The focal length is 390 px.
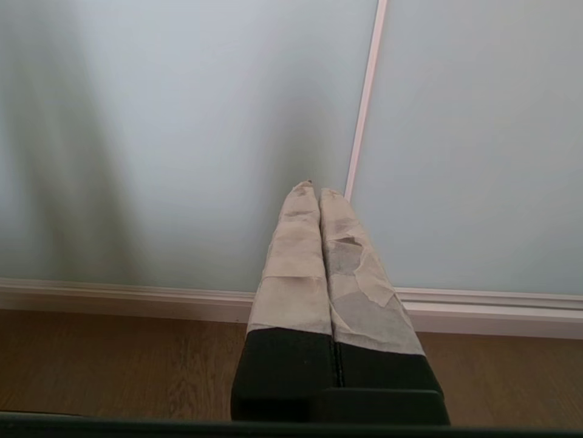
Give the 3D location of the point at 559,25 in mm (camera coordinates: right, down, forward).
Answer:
(368, -266, 547)

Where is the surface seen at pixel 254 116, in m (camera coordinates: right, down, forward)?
(-0.061, -0.165, 0.632)

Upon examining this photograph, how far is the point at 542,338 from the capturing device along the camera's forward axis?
955mm

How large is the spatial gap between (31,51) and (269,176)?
41.2cm

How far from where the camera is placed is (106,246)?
0.799 metres

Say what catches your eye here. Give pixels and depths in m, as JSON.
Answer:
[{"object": "wooden floor", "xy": [71, 359], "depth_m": 0.799}, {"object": "thin white divider strip", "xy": [365, 103], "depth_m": 0.616}]

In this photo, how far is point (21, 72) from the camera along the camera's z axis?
0.592m

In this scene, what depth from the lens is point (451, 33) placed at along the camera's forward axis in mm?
556

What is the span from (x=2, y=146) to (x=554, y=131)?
3.073 feet

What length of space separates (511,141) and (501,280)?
0.354 m

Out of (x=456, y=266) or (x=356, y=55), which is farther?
(x=456, y=266)

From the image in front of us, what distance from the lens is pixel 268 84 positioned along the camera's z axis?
23.65 inches

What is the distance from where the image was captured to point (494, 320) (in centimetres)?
90.3

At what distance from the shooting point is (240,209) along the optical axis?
0.739m

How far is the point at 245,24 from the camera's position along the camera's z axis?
1.811ft

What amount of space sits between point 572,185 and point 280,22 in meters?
0.596

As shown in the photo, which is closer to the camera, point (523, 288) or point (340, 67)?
point (340, 67)
